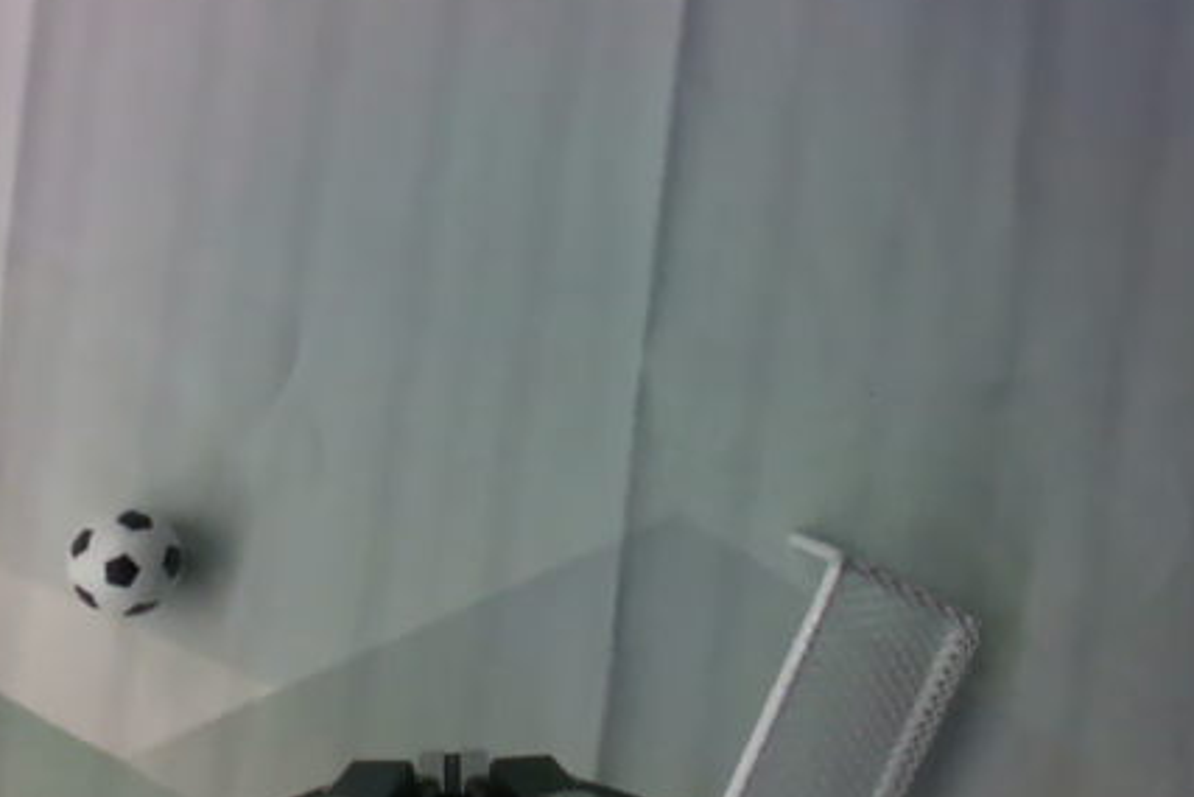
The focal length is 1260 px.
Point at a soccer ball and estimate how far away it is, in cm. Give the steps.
Position in the image: (121, 549)
Endpoints: (75, 586), (181, 543)
Size in the image = √((181 − 75)² + (586 − 543)²) = 114 px
Real size ≈ 3.5 cm
Distance from the camera = focal length × real size / size in the image = 1260 × 3.5 / 114 = 38.7 cm
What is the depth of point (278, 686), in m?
0.427
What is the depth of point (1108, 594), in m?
0.428
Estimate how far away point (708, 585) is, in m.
0.427
